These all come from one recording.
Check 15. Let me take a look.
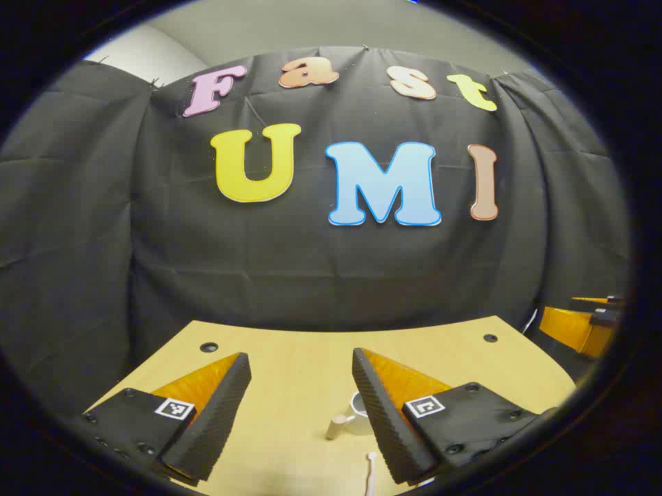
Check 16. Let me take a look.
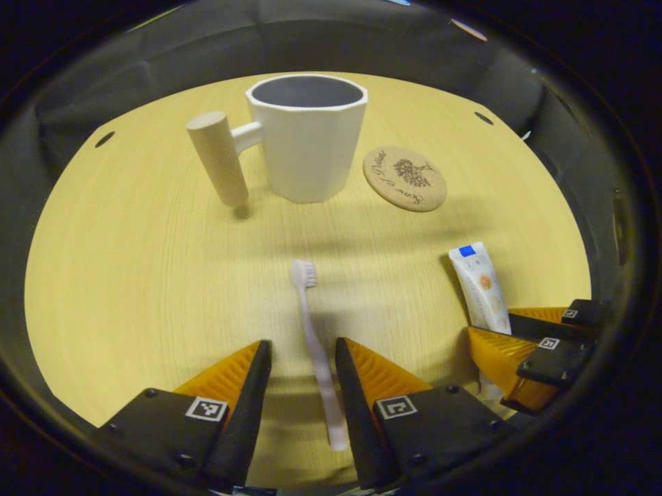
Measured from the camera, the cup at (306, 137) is 122 millimeters away.
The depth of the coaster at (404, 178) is 222 millimeters.
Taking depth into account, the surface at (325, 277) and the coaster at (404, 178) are 151 millimeters apart.
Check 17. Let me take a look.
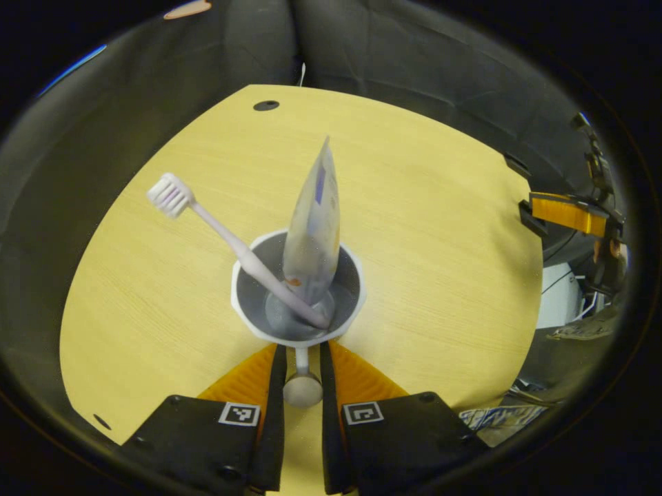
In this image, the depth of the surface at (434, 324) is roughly 230 millimeters.
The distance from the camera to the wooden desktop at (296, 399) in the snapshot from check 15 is 404 millimeters.
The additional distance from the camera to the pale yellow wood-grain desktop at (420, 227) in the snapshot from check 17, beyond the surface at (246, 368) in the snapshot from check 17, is 188 millimeters.
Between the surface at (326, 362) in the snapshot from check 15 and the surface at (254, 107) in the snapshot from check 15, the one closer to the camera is the surface at (326, 362) in the snapshot from check 15.
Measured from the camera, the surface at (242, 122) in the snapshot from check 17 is 353 millimeters away.
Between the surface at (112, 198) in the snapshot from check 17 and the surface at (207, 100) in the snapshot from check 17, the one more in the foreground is the surface at (112, 198) in the snapshot from check 17.
